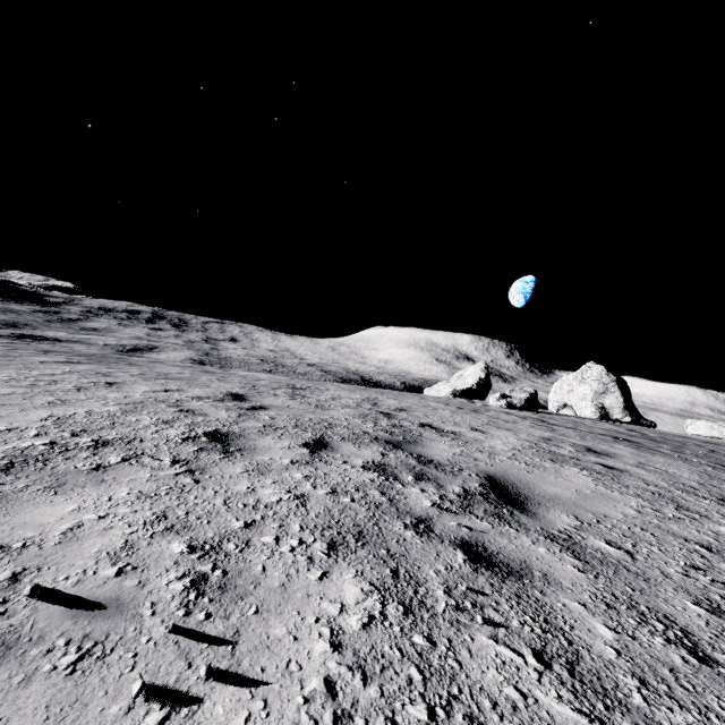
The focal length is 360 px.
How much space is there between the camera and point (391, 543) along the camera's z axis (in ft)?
6.70

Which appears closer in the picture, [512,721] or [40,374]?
[512,721]

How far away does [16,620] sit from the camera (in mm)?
1231

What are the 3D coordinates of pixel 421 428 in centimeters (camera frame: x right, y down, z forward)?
(104, 116, 636)

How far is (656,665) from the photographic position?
1401mm

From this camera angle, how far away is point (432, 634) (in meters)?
1.40

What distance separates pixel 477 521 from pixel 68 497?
8.40 feet

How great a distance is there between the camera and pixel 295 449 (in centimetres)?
371

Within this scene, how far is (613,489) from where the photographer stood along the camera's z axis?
3.88m

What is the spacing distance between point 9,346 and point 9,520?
1475 centimetres

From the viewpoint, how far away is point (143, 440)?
3.33m

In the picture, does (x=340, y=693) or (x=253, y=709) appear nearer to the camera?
(x=253, y=709)

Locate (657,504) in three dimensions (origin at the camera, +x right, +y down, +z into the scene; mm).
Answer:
(2919, 1406, 3586)

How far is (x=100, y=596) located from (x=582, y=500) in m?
3.64

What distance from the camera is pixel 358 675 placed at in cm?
118

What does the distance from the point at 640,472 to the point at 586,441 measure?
9.25 ft

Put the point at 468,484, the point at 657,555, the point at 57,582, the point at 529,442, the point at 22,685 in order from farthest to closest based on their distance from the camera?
1. the point at 529,442
2. the point at 468,484
3. the point at 657,555
4. the point at 57,582
5. the point at 22,685

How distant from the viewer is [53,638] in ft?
3.87

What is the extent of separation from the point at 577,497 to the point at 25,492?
4204mm

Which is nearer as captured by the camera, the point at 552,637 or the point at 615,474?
the point at 552,637

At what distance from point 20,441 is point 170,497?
5.47 ft

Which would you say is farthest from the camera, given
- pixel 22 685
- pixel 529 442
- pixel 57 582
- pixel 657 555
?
pixel 529 442

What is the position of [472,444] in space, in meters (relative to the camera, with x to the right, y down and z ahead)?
(1.67, 1.24, 5.46)
